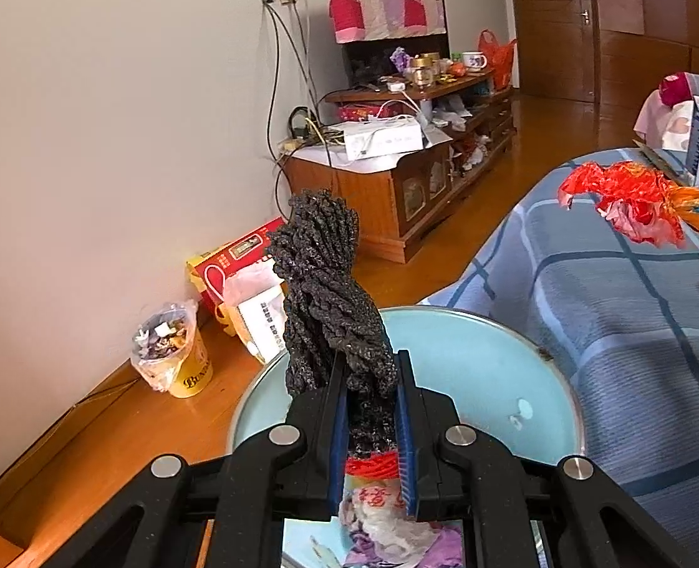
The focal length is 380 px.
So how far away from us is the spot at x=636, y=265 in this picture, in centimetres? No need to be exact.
Approx. 27 centimetres
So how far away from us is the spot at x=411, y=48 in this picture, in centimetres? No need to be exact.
Approx. 156 centimetres
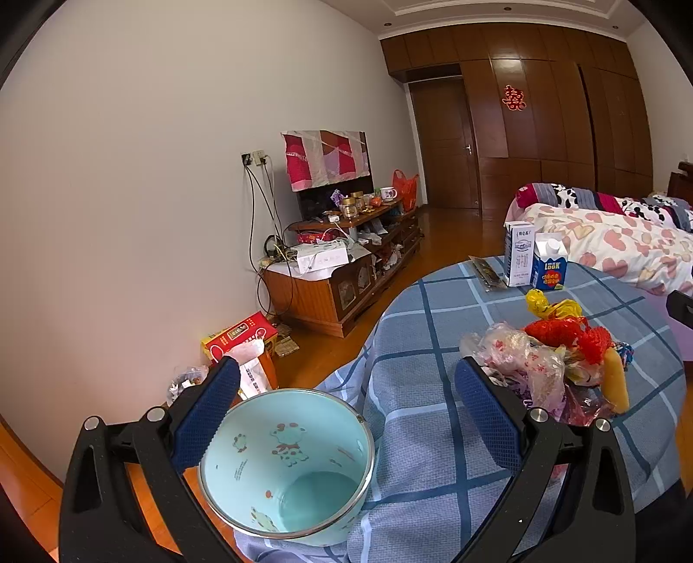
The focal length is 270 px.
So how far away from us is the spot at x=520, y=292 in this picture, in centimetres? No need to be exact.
Approx. 45 centimetres
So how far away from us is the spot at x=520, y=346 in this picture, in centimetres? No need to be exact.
Approx. 22 centimetres
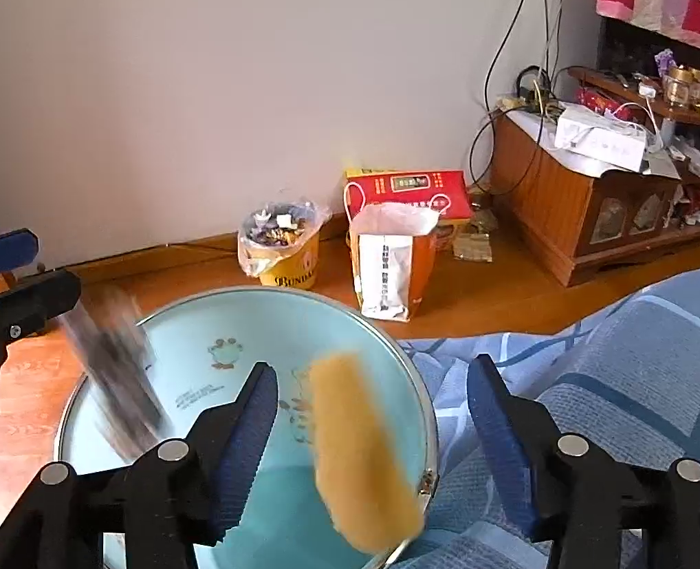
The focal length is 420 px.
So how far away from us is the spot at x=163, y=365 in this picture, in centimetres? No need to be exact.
Approx. 29 centimetres
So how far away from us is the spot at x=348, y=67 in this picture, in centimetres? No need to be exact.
Approx. 110 centimetres
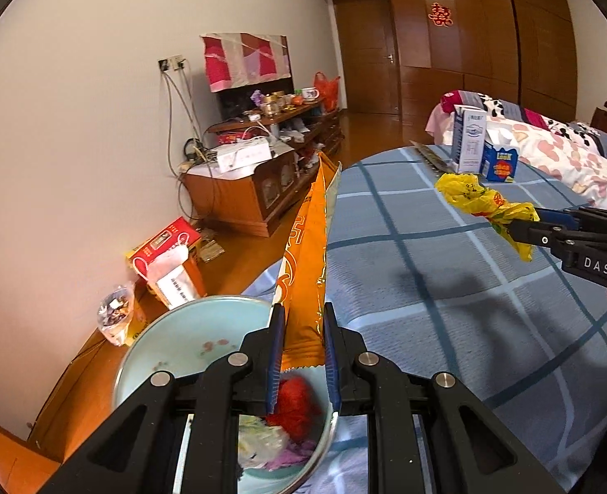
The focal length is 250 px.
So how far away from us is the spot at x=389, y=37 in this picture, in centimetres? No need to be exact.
Approx. 257 centimetres
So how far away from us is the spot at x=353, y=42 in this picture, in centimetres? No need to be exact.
Approx. 289 centimetres
